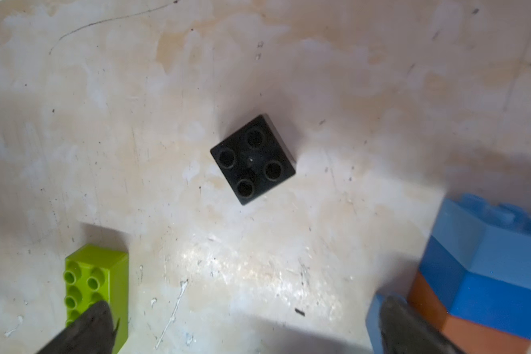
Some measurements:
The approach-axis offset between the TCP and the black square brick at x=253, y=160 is 5.5 cm.
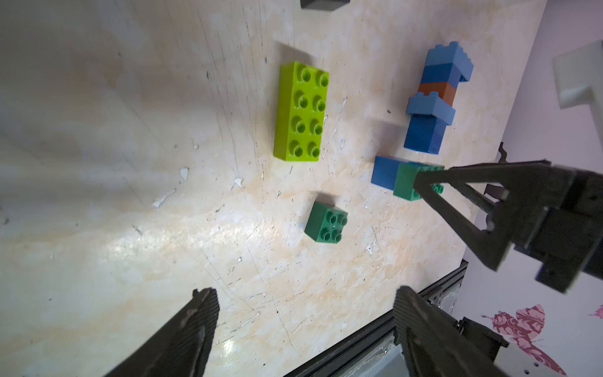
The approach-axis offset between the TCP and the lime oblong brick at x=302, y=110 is 9.2 cm.
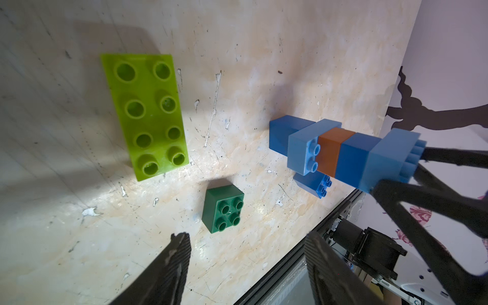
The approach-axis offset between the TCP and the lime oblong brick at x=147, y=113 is 2.7 cm.
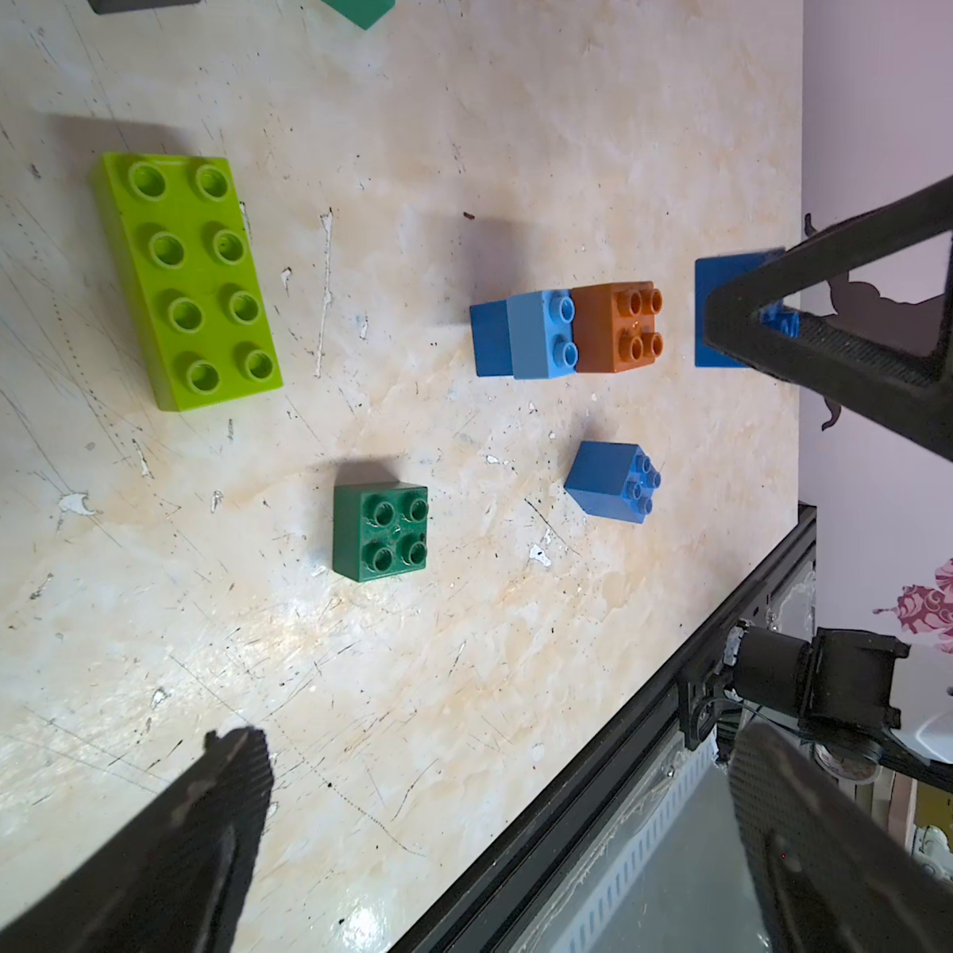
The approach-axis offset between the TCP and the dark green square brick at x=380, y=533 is 10.4 cm.
